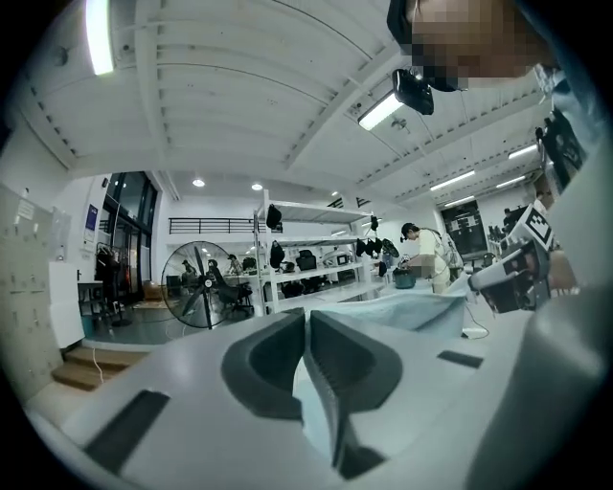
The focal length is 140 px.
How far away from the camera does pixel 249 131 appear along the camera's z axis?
1575 millimetres

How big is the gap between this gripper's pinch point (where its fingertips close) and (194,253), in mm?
1392

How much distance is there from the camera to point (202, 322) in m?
1.023

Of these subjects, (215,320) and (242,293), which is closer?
(215,320)

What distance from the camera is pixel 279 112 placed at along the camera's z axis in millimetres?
1372

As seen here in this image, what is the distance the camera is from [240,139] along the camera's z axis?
5.467ft

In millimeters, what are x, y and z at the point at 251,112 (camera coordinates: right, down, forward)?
(-636, -1518, 1296)

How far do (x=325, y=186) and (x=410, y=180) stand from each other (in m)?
2.513

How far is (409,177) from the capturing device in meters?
3.094

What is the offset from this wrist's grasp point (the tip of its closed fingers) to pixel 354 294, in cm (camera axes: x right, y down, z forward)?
(67.8, 68.6, 179.0)

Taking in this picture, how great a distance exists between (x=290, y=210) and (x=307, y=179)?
3.775ft

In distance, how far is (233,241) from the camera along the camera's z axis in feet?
21.405

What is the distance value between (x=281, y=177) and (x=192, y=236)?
5.915 meters

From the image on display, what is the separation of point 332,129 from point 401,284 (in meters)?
2.269

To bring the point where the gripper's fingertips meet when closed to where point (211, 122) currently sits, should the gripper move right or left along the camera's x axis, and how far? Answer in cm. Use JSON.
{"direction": "left", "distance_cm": 116.2}

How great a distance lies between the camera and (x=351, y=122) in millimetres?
1598

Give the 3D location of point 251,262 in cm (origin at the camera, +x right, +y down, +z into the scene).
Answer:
(-120.4, 46.7, 307.1)

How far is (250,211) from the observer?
23.272 feet

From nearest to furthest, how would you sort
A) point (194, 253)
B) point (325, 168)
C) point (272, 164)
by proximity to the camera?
point (194, 253), point (272, 164), point (325, 168)

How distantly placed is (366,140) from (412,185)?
2.660m

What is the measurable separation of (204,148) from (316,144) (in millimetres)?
1695

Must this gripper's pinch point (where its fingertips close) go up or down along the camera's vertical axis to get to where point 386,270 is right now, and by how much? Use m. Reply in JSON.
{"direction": "down", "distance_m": 0.437}

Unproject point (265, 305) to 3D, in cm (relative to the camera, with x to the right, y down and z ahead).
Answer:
(-53.9, 86.6, 181.7)

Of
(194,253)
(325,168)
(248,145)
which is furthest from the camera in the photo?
(325,168)

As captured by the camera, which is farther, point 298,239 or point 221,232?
point 221,232

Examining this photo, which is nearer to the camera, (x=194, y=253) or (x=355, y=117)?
(x=194, y=253)

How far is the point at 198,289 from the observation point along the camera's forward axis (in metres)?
1.052
